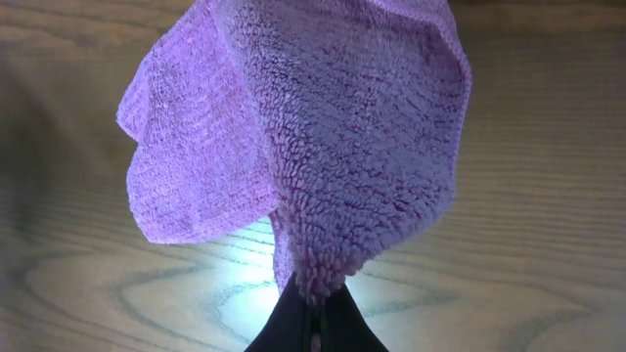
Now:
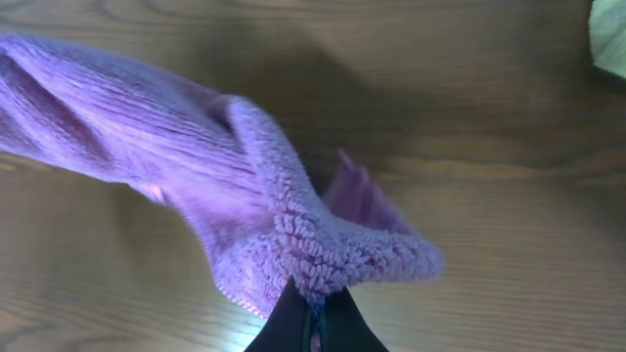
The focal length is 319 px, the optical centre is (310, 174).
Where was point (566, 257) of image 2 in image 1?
out of view
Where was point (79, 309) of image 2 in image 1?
[23, 222]
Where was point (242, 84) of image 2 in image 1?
out of view
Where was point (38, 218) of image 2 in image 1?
out of view
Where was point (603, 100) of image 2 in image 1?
out of view
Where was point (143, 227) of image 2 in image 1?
[73, 120]
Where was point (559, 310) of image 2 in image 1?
[624, 209]
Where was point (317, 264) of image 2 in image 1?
moved
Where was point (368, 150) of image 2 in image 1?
out of view
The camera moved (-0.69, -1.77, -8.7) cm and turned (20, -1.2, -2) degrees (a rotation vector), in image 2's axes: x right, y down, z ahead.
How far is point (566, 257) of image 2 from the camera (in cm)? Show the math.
In image 1: out of view, so can't triangulate
Depth by eye: about 27.0 cm
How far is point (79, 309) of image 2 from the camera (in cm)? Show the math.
In image 1: (23, 222)
Lens distortion: small
Without the rotation = (23, 222) rotated by (-20, 1.2, 2) degrees = (-1, 334)
Parallax in x = -1 - 79 = -80 px
Pixels from centre = -1 - 310 = -311 px
Depth = (focal length * move right - pixels from centre * move ahead) / parallax = (319 * (-0.69) - (-311) * (-8.7)) / (-80) = (-220.11 - 2705.7) / (-80) = -2925.81 / (-80) = 36.6 cm
